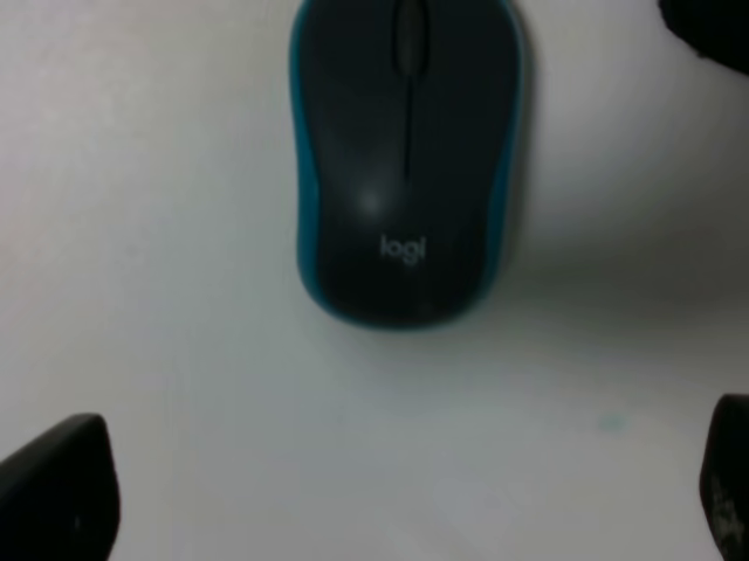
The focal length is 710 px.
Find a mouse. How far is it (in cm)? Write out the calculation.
Pixel: (406, 87)
Edge pixels: (297, 164), (512, 164)
Size in pixels = 512 - 297 = 215 px
Real size ≈ 5.3 cm
Distance = focal length · real size / size in pixels = 710 · 5.3 / 215 = 17.5 cm
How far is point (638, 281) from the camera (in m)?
0.218
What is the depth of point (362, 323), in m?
0.189
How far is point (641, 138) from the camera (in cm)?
20.5
